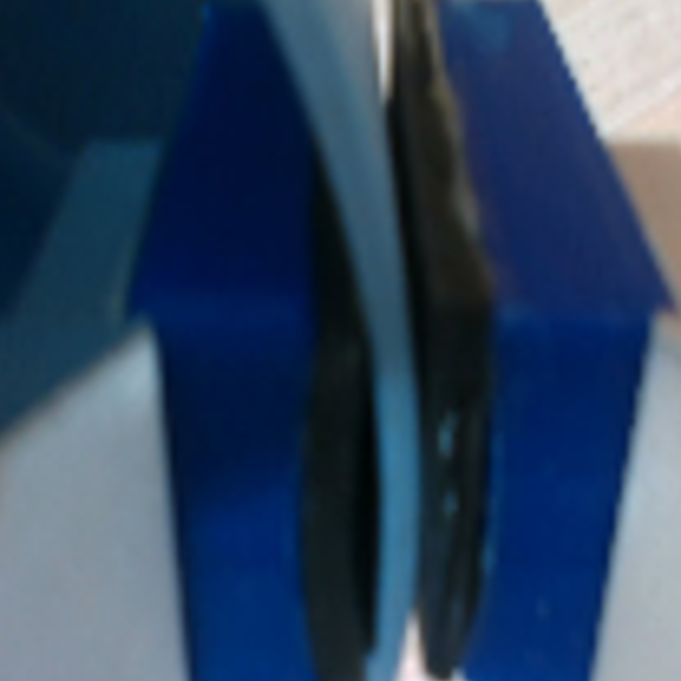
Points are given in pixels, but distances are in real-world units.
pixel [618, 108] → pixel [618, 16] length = 0.9 inches
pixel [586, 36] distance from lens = 10.4 inches
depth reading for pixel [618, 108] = 10.8 inches
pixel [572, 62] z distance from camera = 10.6 inches
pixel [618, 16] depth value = 10.3 inches
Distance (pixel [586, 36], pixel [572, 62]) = 0.3 inches
